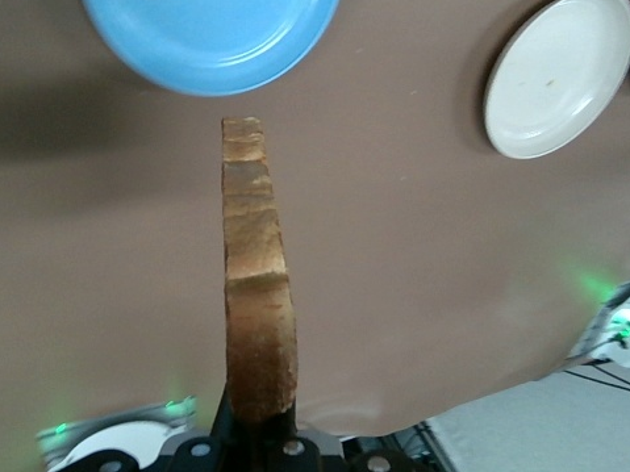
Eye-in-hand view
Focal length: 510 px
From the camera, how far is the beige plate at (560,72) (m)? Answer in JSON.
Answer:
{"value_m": 0.594}
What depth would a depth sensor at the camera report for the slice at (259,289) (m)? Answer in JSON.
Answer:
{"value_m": 0.110}
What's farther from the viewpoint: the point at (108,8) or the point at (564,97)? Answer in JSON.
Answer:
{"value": "point at (564,97)"}
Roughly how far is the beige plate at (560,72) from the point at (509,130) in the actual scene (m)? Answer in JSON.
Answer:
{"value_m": 0.085}
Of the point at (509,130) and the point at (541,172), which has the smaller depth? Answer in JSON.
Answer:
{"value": "point at (509,130)"}
